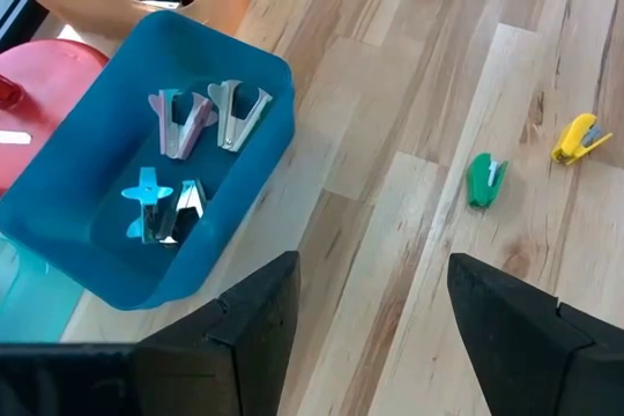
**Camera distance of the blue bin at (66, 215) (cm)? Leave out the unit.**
28.0

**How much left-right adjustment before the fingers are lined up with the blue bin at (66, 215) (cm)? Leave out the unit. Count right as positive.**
-22.0

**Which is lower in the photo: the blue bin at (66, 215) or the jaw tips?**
the jaw tips

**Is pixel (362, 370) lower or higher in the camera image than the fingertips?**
lower

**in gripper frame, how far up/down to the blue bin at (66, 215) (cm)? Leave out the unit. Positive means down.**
4.3

